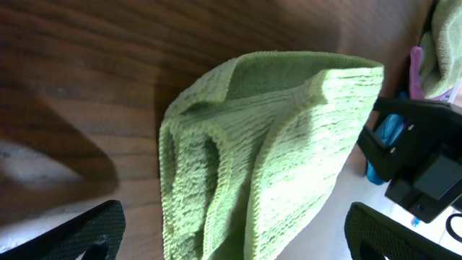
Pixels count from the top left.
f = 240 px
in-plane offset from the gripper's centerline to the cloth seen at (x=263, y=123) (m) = right: 0.014; up: 0.031
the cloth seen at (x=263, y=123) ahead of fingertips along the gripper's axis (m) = 0.021
